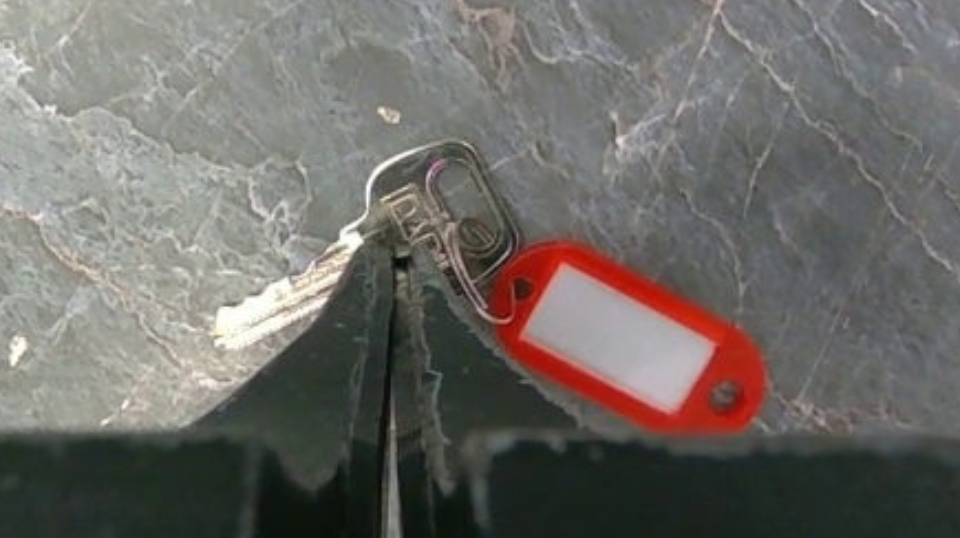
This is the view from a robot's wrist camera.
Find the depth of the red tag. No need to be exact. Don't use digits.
Six inches.
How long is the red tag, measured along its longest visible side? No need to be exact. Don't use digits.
Two inches.
